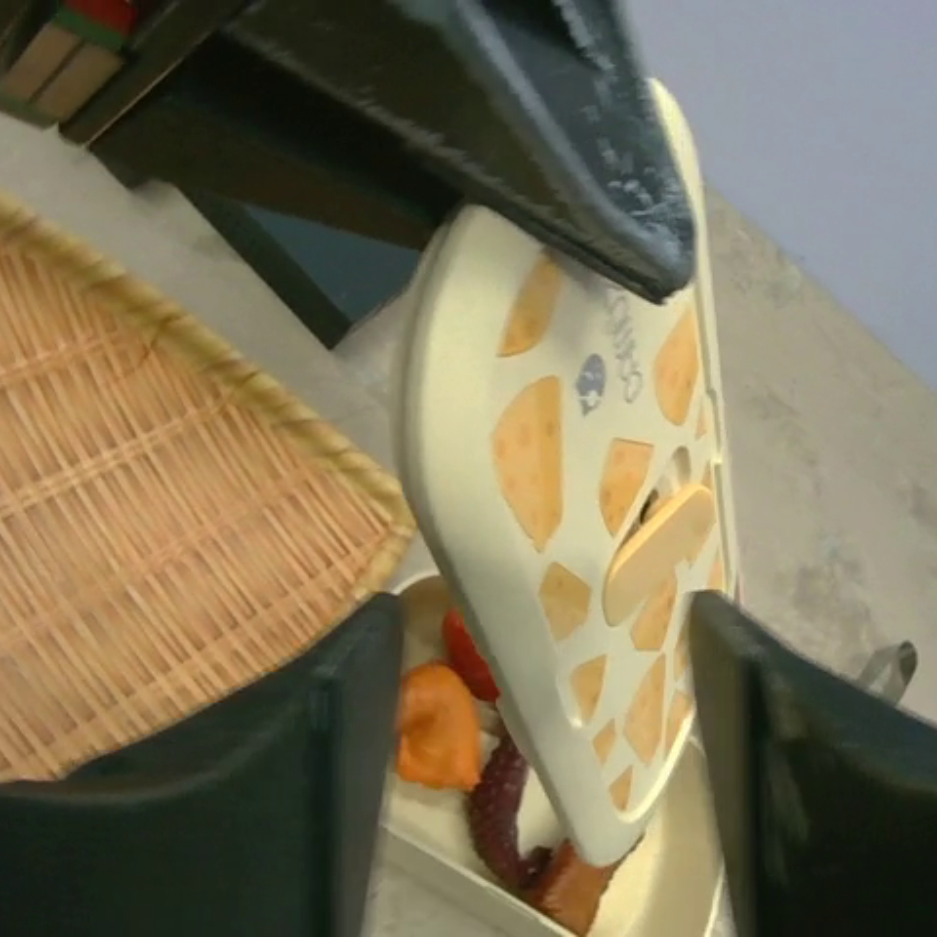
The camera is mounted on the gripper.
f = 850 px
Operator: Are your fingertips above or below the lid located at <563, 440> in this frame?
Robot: Below
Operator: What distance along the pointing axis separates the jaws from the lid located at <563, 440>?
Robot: About 2.6 cm
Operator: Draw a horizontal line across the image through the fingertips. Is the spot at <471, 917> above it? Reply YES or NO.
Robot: NO
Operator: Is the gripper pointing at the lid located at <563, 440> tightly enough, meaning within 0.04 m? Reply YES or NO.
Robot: YES
